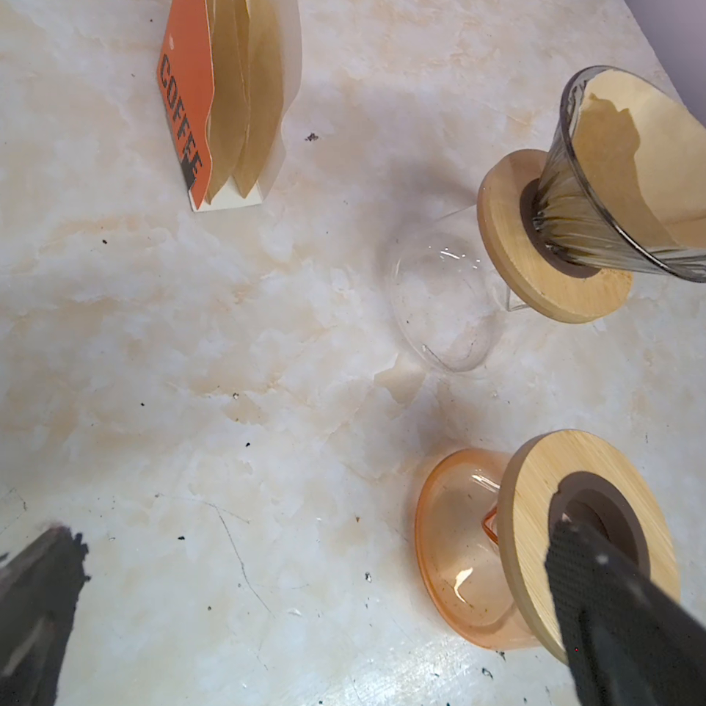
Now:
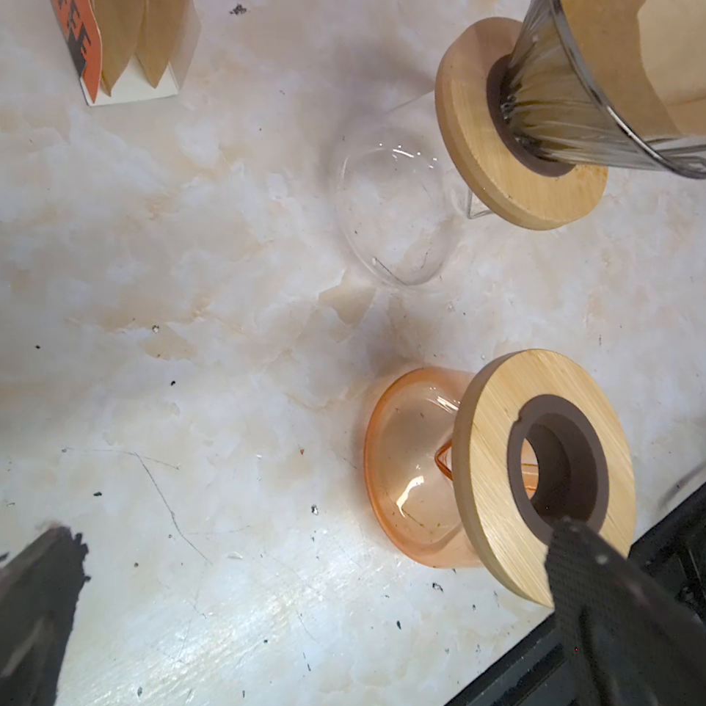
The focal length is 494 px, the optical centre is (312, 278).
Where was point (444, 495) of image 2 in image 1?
[493, 575]
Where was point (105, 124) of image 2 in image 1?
[204, 226]
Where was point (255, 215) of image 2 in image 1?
[320, 303]
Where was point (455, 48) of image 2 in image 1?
[493, 173]
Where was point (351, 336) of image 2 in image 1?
[403, 415]
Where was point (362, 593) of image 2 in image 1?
[412, 667]
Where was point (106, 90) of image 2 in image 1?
[208, 200]
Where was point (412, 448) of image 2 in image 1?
[460, 527]
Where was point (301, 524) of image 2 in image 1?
[356, 589]
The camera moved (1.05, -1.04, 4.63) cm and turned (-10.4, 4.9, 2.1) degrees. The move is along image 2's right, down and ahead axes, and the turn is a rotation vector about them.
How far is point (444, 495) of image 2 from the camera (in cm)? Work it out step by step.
Same point in image 1: (493, 575)
Lens distortion: small, but non-square pixels can throw off triangulation
Depth by eye ~ 29.4 cm
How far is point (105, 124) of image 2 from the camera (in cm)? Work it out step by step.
Same point in image 1: (204, 226)
Lens distortion: small, but non-square pixels can throw off triangulation
Depth by eye ~ 27.2 cm
